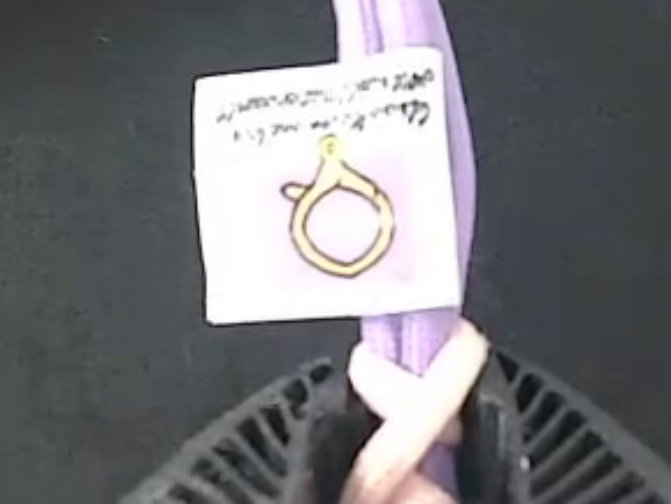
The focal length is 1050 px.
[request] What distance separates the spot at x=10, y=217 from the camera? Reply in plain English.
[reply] The spot at x=10, y=217 appears at a camera distance of 0.408 metres.
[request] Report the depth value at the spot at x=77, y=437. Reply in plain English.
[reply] Seen from the camera, the spot at x=77, y=437 lies at a depth of 0.368 metres.
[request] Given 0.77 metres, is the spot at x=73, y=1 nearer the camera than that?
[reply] Yes.
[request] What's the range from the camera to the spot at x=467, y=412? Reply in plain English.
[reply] The spot at x=467, y=412 appears at a camera distance of 0.130 metres.
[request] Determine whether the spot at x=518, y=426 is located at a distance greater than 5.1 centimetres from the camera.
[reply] Yes.
